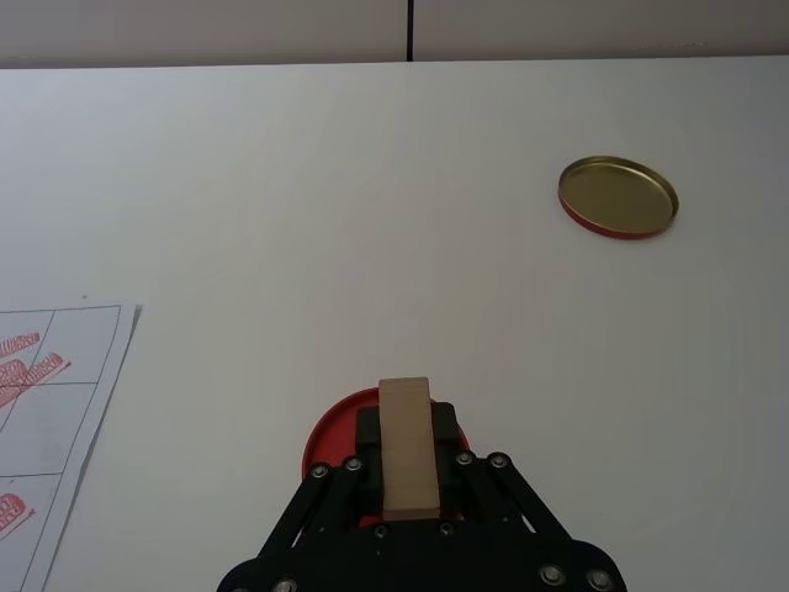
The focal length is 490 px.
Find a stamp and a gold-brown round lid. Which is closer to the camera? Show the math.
Stamp: at (407, 448), depth ≈ 15.3 cm
Gold-brown round lid: at (617, 196), depth ≈ 26.8 cm
Comparison: 15.3 < 26.8
Closer: stamp
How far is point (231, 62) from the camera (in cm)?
35.7
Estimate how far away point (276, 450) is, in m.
0.191
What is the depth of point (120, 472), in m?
0.188
